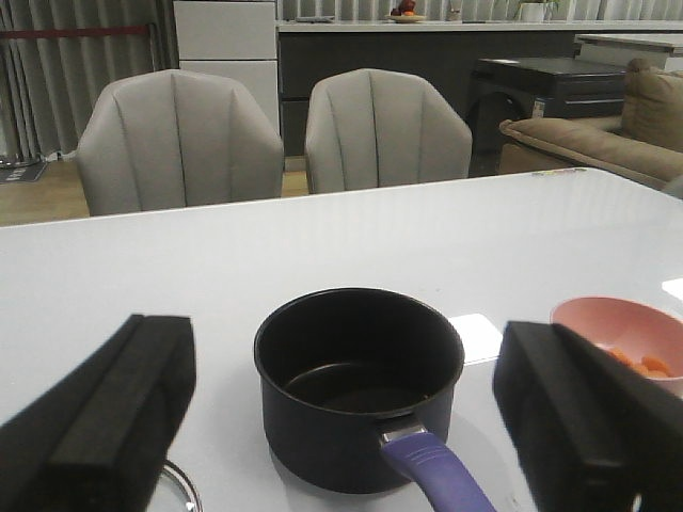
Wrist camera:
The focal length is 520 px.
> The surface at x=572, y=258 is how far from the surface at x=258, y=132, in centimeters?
83.0
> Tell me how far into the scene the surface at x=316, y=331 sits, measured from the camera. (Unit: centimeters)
50.4
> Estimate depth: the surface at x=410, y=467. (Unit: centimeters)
31.3
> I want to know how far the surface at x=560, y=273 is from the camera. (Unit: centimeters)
72.5
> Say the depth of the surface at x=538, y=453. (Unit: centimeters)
8.9
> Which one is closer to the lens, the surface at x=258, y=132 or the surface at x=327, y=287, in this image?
surface at x=327, y=287
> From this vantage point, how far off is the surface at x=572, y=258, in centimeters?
76.5
